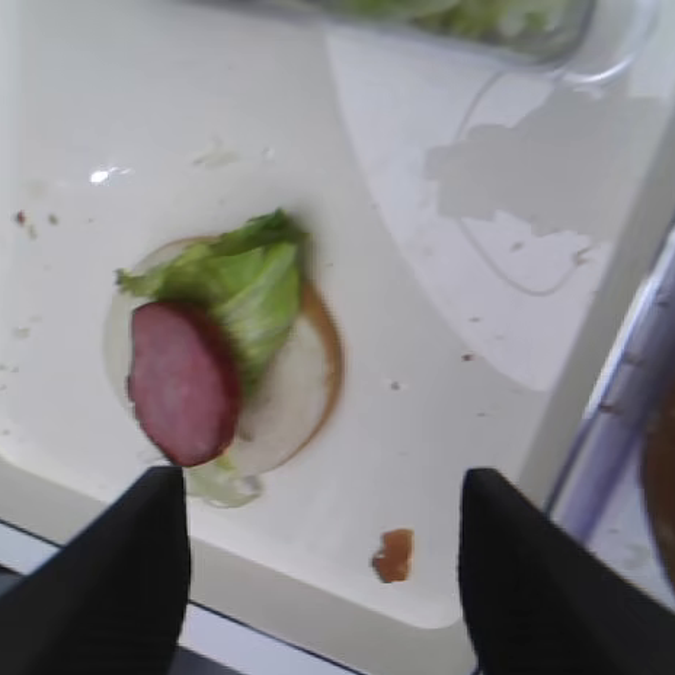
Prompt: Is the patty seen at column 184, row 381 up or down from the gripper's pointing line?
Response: down

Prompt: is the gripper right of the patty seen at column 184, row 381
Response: yes

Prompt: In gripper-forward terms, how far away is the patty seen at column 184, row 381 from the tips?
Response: ~11.6 cm

